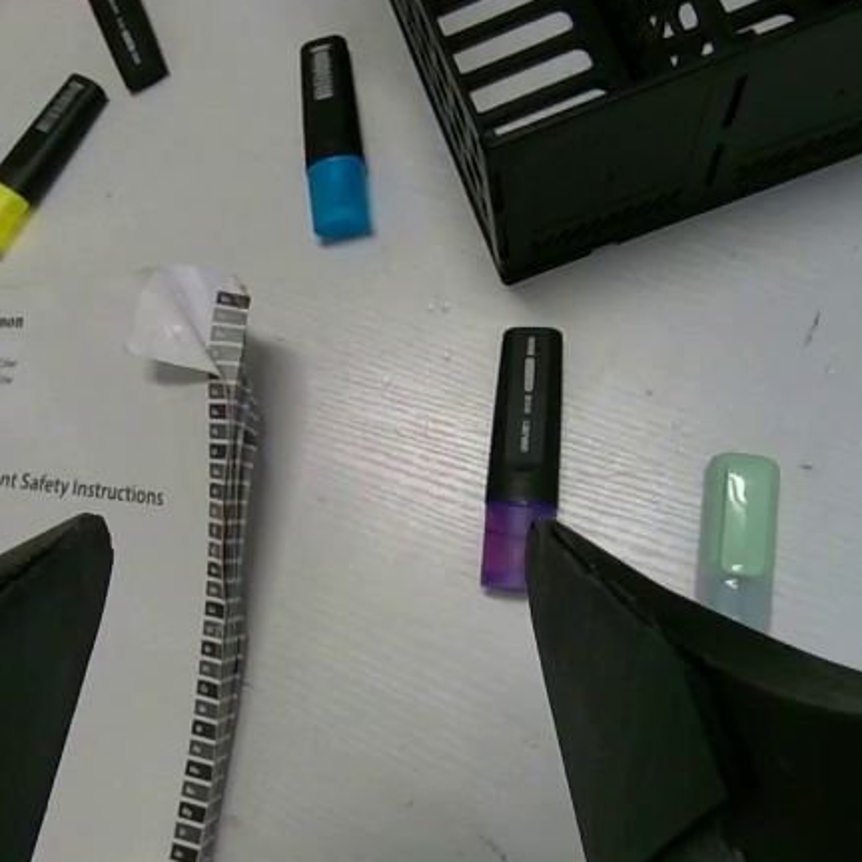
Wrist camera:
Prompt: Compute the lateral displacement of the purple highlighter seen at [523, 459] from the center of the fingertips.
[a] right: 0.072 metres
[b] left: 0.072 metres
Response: a

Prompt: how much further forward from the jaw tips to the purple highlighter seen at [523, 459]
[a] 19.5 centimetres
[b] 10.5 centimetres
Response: b

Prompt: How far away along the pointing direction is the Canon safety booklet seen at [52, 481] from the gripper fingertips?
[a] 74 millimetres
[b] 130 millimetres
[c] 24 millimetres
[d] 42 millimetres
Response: b

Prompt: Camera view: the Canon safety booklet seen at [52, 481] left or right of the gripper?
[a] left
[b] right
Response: a

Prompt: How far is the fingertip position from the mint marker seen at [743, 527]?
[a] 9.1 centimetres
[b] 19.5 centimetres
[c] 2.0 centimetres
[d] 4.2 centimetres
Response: b

